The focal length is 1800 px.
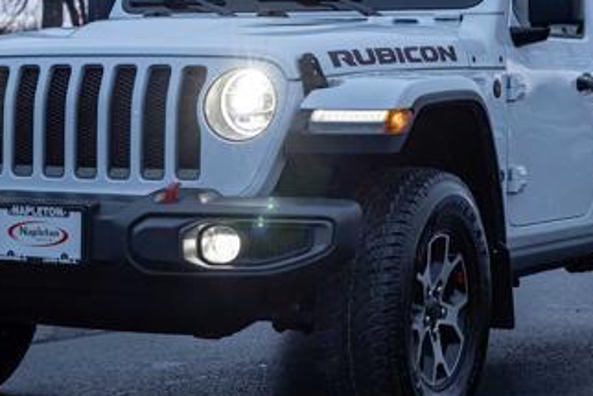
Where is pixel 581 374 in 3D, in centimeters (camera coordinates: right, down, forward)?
(117, 73, 742)

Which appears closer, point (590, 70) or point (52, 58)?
point (52, 58)

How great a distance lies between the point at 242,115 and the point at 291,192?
0.31 metres

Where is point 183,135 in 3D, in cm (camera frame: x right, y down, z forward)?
(-34, -19, 541)

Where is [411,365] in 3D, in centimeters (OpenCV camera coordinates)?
(36, 52, 559)

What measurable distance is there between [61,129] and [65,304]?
545mm

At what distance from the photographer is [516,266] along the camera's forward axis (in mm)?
6598

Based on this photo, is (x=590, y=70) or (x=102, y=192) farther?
(x=590, y=70)

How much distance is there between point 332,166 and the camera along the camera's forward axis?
562 cm

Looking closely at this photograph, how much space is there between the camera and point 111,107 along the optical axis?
5.49 meters

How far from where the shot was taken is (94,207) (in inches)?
211

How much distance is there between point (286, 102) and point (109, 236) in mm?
660

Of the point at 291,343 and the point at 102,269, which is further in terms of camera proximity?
the point at 291,343

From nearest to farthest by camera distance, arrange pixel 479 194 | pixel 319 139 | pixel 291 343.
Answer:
pixel 319 139, pixel 479 194, pixel 291 343

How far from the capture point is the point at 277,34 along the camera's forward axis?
5.66 metres

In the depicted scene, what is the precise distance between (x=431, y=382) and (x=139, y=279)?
3.59ft

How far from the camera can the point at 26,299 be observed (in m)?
5.66

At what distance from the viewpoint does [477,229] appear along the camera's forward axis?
601cm

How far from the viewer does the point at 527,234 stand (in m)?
6.77

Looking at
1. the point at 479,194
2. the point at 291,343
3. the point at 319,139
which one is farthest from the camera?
the point at 291,343

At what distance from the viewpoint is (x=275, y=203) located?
17.2ft

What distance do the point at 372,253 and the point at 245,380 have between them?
1.77 m

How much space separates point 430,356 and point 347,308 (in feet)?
1.71
